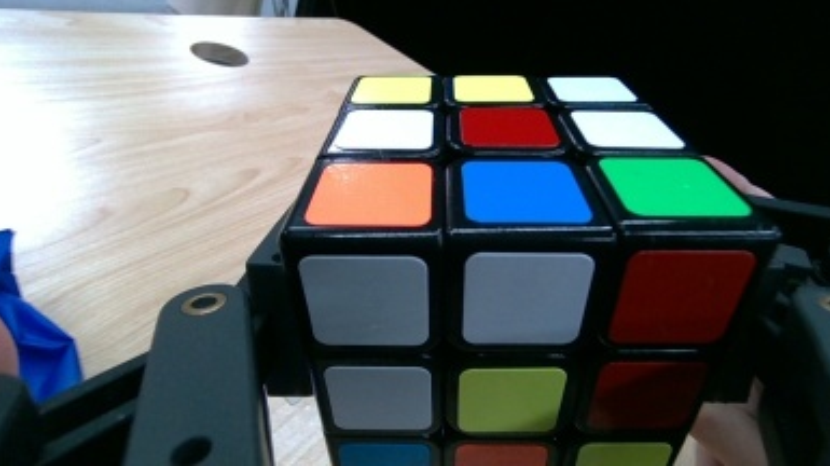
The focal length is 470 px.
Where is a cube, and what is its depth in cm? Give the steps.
Position in the image: (522, 272)
Endpoints: (285, 270), (762, 270)
Size in the image = 762 - 285 = 477 px
True size ~ 6.4 cm
Depth = focal length * true size / size in the image = 470 * 6.4 / 477 = 6.3 cm
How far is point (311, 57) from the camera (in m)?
0.496
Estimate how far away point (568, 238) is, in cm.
6.1
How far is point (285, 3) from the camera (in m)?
1.650
